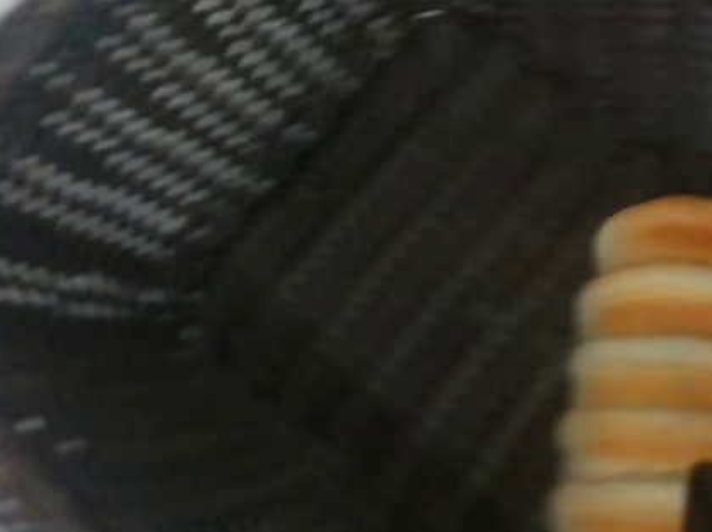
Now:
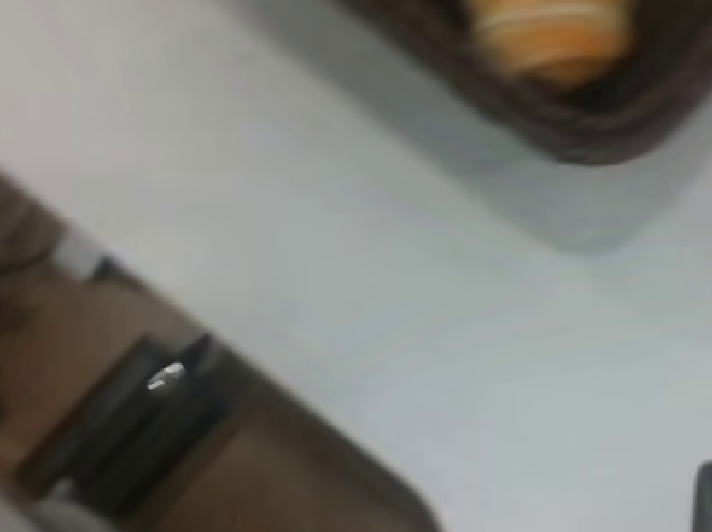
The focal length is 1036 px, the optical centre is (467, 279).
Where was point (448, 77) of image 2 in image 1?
out of view
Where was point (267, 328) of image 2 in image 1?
out of view
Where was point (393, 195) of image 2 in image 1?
out of view
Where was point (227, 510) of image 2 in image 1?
out of view
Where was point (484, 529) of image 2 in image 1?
out of view
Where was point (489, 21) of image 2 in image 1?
out of view
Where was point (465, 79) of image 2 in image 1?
out of view
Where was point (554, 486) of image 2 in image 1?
out of view
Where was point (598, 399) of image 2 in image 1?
out of view
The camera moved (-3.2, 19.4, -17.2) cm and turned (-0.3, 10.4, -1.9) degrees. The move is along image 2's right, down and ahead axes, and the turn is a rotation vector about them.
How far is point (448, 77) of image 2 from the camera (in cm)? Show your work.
In image 1: out of view, so can't triangulate
Depth by eye ≈ 35.0 cm
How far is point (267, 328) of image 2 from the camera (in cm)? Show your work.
In image 1: out of view, so can't triangulate
Depth by eye ≈ 42.2 cm
